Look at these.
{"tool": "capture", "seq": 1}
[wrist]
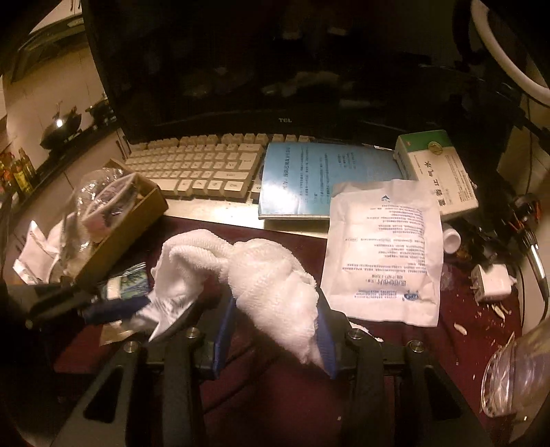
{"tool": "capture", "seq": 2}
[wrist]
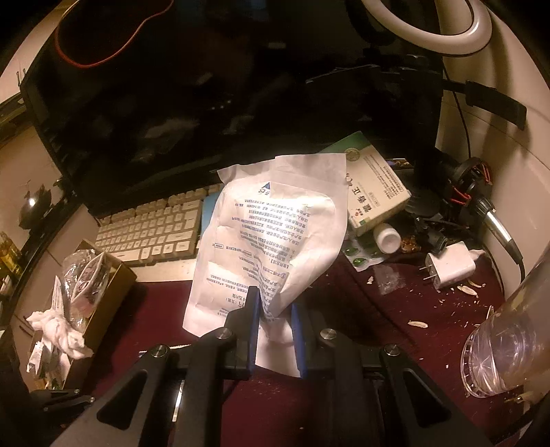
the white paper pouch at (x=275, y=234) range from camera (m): 0.12
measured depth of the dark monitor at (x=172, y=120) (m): 0.24
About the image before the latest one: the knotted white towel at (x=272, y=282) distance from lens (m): 0.10
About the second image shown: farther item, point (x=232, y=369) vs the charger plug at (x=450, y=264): charger plug at (x=450, y=264)
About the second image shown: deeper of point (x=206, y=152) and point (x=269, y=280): point (x=206, y=152)
